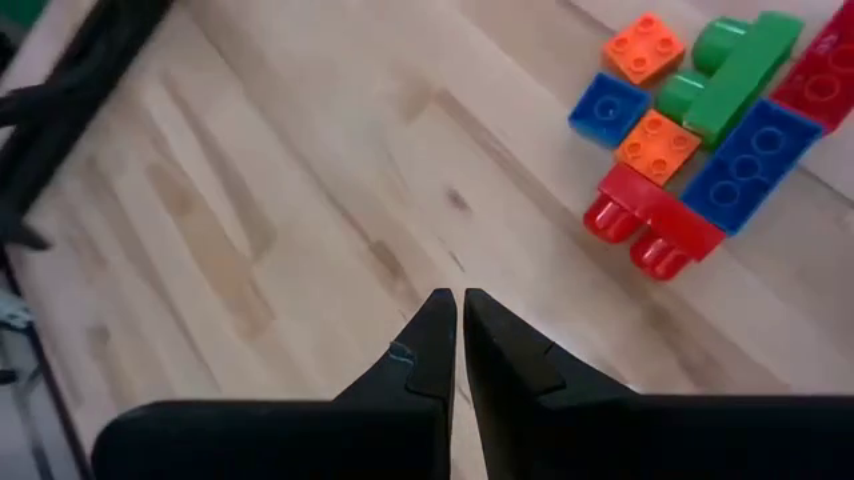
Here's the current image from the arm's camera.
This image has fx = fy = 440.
A tool is carried from the blue block located at [766, 144] straight over to the red block located at [633, 204]. Does it head right or left in the picture?
Left
If the two objects switched spots, which would shift right in the camera's view, the blue block located at [766, 144] or the red block located at [633, 204]?
The red block
Suppose you tipped the photo onto its side so its top edge faced right. Which of the red block located at [633, 204] or the green block located at [742, 75] would sit nearer the left edge?
The red block
